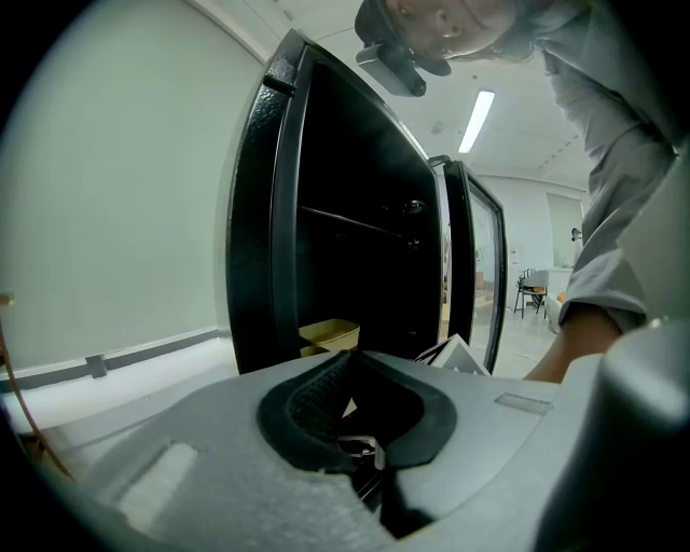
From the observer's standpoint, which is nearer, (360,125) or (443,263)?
(360,125)

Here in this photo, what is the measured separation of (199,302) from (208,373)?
38.6 centimetres

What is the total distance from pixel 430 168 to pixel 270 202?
341 mm

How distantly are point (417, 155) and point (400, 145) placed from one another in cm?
4.8

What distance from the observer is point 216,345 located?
737 millimetres

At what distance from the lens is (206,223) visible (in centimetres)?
70.4

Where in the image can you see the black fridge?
(281,215)

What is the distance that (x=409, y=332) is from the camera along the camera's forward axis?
368mm

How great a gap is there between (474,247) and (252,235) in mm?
371

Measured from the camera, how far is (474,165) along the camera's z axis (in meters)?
2.38

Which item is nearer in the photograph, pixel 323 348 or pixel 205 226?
pixel 323 348

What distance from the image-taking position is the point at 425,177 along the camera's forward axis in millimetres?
293

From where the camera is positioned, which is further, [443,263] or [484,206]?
[484,206]

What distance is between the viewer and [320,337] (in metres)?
0.46

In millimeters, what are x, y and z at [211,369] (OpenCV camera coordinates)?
(-621, 442, 564)

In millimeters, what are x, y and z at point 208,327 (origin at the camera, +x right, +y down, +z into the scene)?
(-796, 308, 756)

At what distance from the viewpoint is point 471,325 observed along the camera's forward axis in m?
0.29

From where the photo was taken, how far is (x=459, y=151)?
1.76 meters
